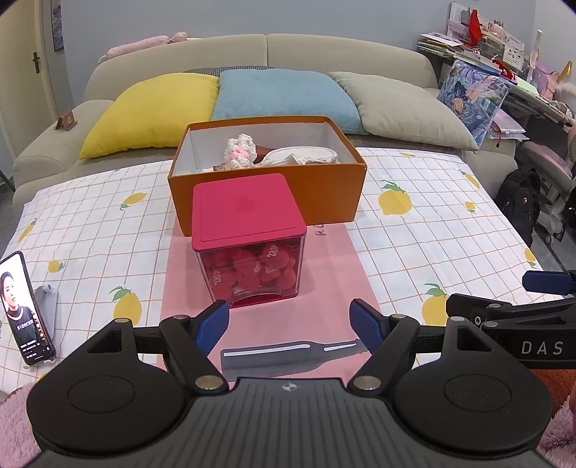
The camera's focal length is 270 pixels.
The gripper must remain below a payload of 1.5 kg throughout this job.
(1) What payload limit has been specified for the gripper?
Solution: The specified payload limit is 1.5 kg.
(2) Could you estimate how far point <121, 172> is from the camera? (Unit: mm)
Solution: The distance from the camera to point <121, 172> is 556 mm.
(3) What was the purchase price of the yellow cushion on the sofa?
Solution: The photo cannot show that.
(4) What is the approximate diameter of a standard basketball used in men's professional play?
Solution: A standard men's basketball is approximately 24 centimetres in diameter.
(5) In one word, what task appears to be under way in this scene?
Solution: Packing
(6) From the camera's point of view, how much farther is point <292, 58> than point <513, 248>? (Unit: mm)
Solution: From the viewpoint, point <292, 58> is farther than point <513, 248> by approximately 646 mm.
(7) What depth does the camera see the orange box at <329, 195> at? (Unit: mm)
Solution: Along the camera's viewing axis, the orange box at <329, 195> is 401 mm out.
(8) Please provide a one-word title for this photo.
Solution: Tabletop
